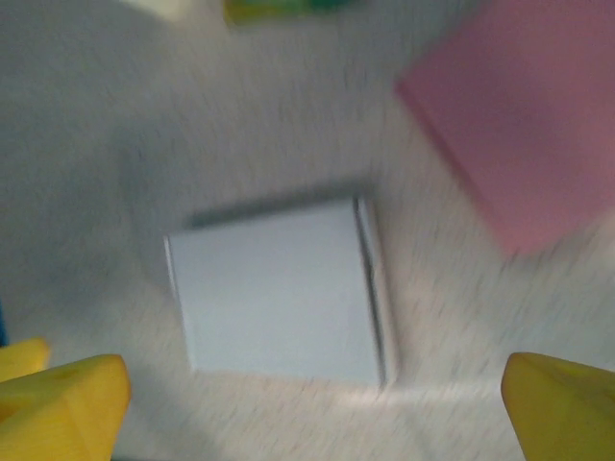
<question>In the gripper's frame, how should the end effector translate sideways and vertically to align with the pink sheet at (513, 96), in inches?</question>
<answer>Move the gripper 4.3 in to the right and 2.0 in up.</answer>
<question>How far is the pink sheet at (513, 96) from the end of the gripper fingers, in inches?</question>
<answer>Around 7.5 in to the pink sheet at (513, 96).</answer>
